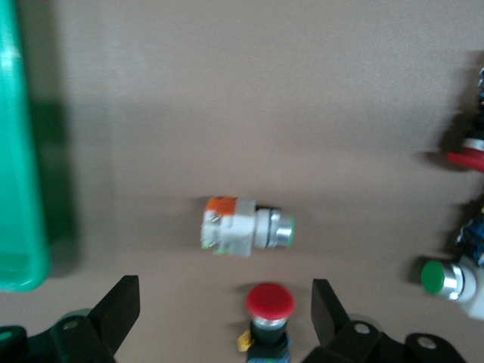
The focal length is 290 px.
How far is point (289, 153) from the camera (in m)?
0.216
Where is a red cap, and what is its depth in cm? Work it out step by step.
Location: (269, 302)
Opposite edges: (246, 297), (294, 305)
Apparent size = sqrt((294 - 246)**2 + (305 - 297)**2) = 49 px
True size ~ 3.7 cm
Distance = focal length * true size / apparent size = 290 * 3.7 / 49 = 21.9 cm
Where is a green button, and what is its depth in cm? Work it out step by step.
Location: (432, 277)
Opposite edges: (432, 261), (432, 293)
Apparent size = 293 - 261 = 32 px
True size ~ 2.4 cm
Distance = focal length * true size / apparent size = 290 * 2.4 / 32 = 21.8 cm
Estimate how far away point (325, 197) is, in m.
0.224
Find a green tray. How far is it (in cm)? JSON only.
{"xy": [23, 184], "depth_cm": 20.1}
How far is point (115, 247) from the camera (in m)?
0.244
